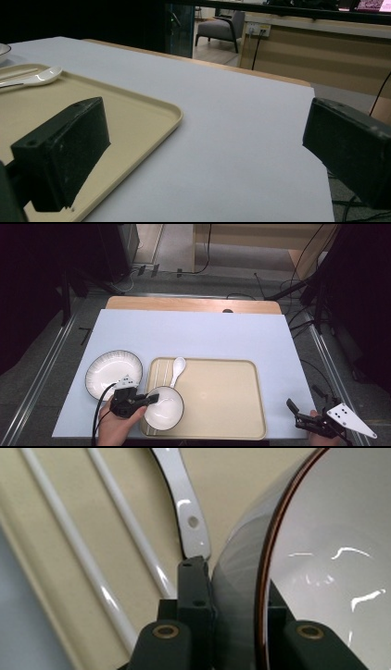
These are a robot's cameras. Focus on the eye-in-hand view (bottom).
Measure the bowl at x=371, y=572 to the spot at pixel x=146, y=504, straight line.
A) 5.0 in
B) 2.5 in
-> A) 5.0 in
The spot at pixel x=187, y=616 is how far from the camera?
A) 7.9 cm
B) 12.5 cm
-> A) 7.9 cm
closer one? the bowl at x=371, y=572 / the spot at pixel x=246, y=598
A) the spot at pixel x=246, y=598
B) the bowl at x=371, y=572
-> A) the spot at pixel x=246, y=598
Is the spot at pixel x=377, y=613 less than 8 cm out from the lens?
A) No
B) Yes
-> A) No
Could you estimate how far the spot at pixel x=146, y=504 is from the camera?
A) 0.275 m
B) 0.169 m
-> B) 0.169 m
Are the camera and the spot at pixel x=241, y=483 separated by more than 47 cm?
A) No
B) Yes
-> A) No
